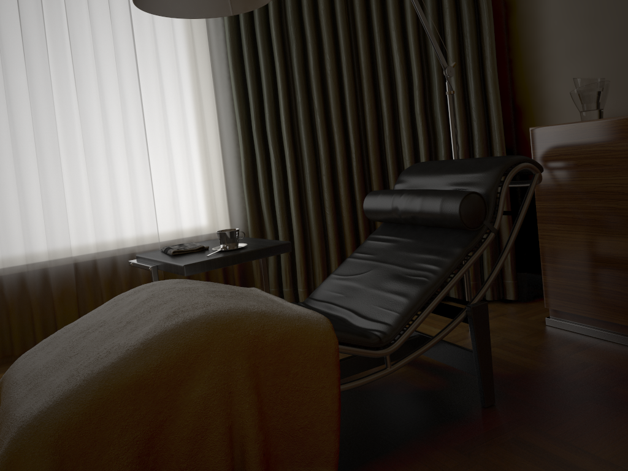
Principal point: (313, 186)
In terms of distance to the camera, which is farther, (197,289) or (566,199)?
(566,199)

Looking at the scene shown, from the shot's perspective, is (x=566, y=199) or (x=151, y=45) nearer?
(x=566, y=199)

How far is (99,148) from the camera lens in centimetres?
294

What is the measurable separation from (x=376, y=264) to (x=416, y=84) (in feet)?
4.23

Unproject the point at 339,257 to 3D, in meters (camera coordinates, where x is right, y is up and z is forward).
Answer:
(0.15, -0.40, 3.10)

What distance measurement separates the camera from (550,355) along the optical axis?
2.12 m

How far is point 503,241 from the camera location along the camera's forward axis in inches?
111

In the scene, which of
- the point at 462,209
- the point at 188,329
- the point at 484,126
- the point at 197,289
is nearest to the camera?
the point at 188,329

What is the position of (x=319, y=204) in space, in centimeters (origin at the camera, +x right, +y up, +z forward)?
(3, -10, 311)

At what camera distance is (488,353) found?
176cm

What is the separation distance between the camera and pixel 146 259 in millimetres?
2330

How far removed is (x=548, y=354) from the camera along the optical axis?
213 centimetres

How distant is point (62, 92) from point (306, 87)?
1.30 metres

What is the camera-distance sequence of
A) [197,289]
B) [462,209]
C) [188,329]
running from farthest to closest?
[462,209]
[197,289]
[188,329]

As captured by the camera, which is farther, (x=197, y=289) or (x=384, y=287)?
(x=384, y=287)

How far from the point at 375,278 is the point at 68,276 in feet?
5.79

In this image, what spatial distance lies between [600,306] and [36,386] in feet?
6.69

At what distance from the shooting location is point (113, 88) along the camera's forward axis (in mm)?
2986

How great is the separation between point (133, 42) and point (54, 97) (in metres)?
0.52

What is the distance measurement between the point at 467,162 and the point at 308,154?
47.9 inches

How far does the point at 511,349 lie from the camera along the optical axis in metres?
2.22

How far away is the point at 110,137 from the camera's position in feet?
9.68

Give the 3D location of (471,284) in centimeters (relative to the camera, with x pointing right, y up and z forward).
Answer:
(84, -52, 288)
